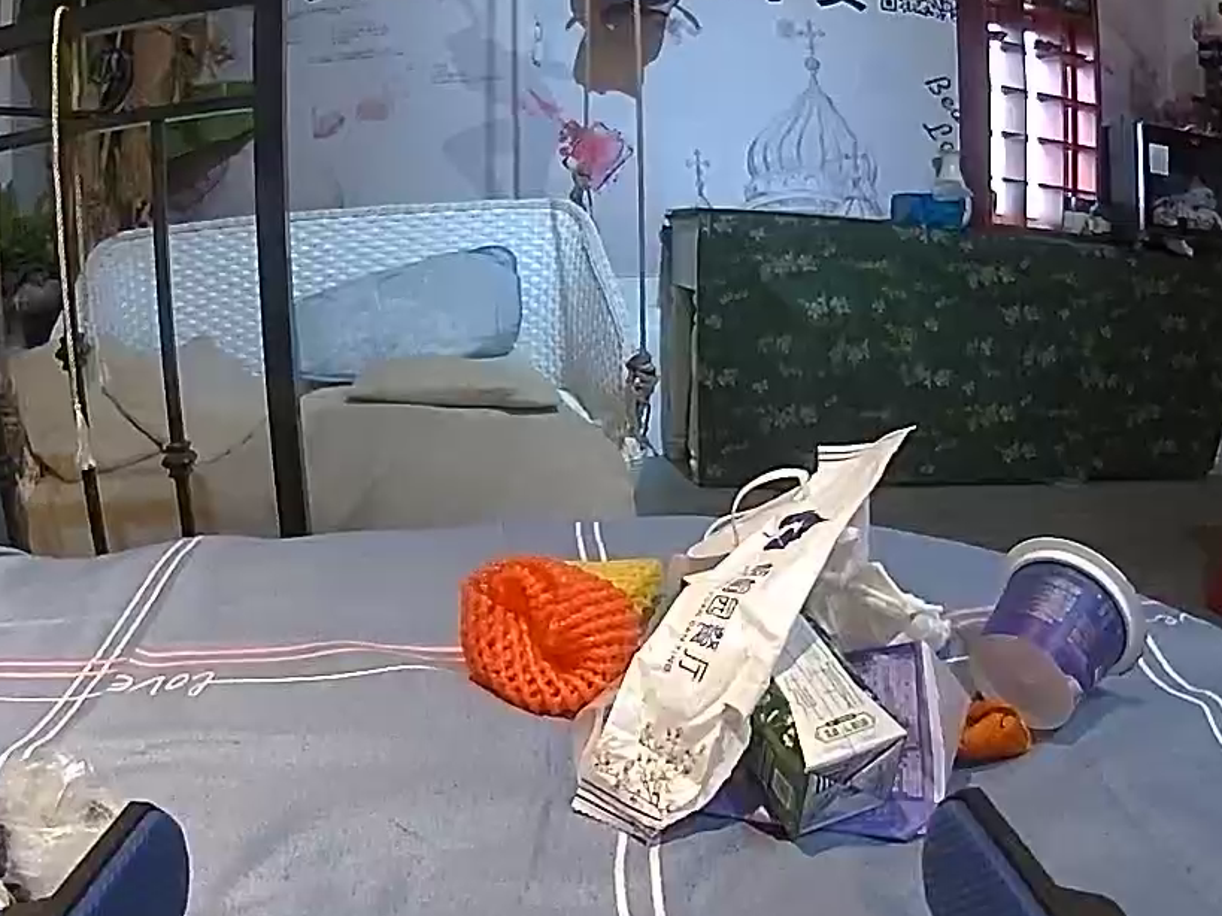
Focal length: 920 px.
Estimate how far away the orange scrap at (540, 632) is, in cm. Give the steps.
Real span ≈ 7.5 cm
Endpoints: (507, 700), (575, 564)
Apparent span = √((575 - 507)² + (700 - 564)²) = 152 px
Distance = focal length × real span / apparent span = 920 × 7.5 / 152 = 45.4 cm
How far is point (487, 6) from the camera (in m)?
2.372
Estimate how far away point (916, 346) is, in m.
2.348
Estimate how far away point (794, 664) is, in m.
0.347
